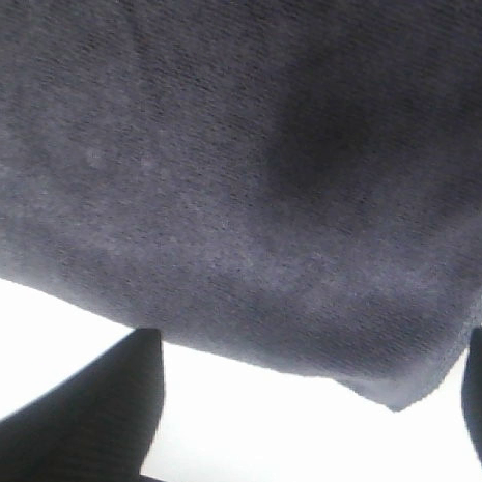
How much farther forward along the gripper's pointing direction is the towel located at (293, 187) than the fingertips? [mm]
Approx. 52 mm.
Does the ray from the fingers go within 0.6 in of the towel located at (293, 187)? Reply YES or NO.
NO.
